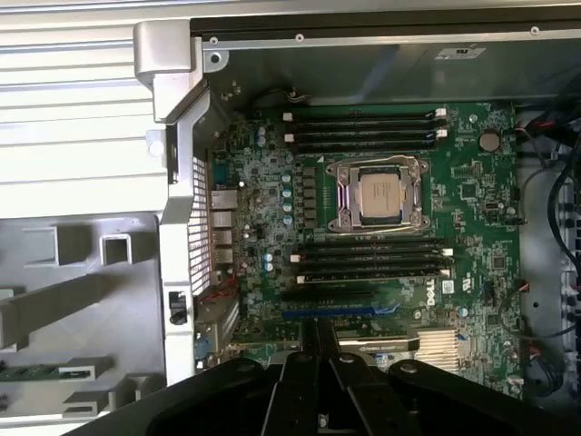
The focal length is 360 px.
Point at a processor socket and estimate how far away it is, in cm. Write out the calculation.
Pixel: (378, 190)
Endpoints: (336, 195), (420, 193)
Size in pixels = √((420 - 336)² + (195 - 193)²) = 84 px
Real size ≈ 8.3 cm
Depth = focal length · real size / size in pixels = 360 · 8.3 / 84 = 35.6 cm
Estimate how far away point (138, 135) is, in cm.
37.8
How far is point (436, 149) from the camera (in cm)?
35.5
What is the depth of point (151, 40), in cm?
20.8
